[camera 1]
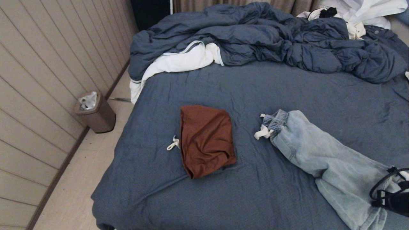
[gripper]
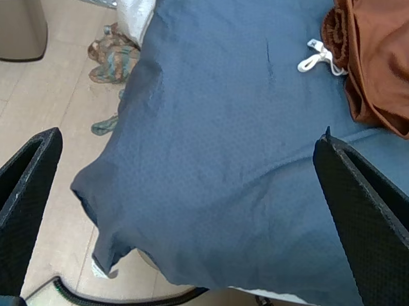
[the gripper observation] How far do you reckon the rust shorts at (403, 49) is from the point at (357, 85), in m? 0.094
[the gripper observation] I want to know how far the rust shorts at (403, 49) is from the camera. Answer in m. 0.496
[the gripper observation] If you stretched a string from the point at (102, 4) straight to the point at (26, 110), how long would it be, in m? 0.469
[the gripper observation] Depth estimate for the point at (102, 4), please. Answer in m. 1.115
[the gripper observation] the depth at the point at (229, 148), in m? 0.418
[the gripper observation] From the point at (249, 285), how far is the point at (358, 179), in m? 0.378
